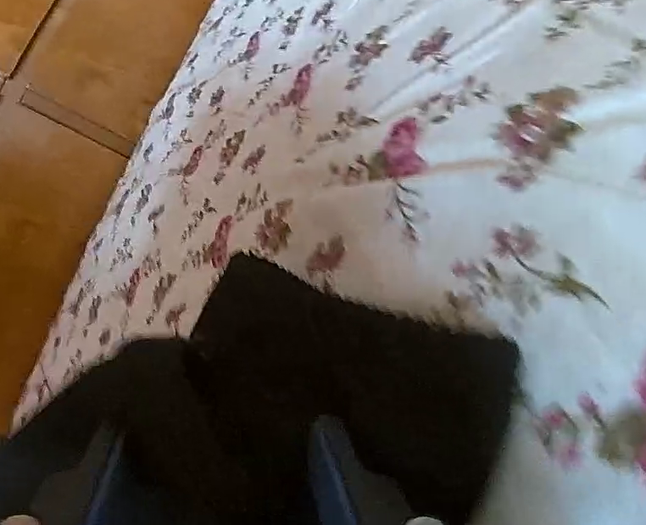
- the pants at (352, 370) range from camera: 15 centimeters
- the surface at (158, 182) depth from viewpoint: 39 centimeters
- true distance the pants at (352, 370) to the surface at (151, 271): 21 centimeters
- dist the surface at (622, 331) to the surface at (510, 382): 3 centimeters
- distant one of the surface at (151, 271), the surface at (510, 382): The surface at (151, 271)
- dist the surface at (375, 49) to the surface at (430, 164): 8 centimeters
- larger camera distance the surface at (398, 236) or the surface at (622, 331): The surface at (398, 236)
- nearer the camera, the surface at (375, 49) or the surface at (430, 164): The surface at (430, 164)
